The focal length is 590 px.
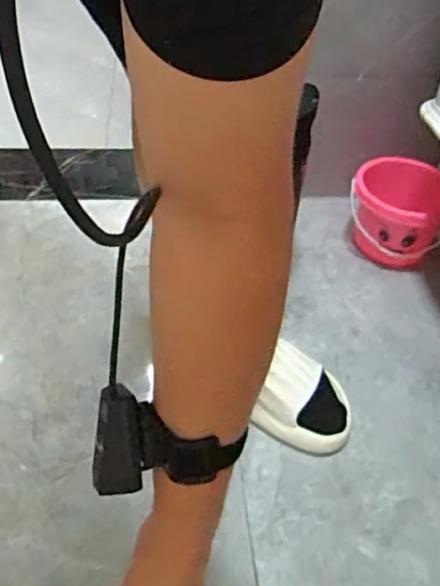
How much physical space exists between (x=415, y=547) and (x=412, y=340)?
310 mm

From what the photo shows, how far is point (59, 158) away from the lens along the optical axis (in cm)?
118.2

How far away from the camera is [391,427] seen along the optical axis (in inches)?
31.97

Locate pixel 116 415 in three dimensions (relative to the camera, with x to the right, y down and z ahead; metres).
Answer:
(-0.070, 0.081, 0.425)

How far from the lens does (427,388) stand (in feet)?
2.81

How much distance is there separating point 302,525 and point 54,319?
46.0 centimetres

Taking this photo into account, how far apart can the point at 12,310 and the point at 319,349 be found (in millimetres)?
470

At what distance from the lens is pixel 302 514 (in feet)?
2.37

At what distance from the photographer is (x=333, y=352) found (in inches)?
34.99

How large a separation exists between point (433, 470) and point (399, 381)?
0.13 m

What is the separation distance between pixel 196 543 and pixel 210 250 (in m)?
0.23

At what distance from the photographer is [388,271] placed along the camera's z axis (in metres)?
1.00

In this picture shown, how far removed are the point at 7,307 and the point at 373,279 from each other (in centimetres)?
58.7

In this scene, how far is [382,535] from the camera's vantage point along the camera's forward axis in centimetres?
71.5

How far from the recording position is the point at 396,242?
3.223 feet

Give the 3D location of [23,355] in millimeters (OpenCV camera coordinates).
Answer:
(-276, 81, 863)

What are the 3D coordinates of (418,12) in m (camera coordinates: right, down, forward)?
(0.335, -0.474, 0.929)

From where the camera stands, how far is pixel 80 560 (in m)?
0.68
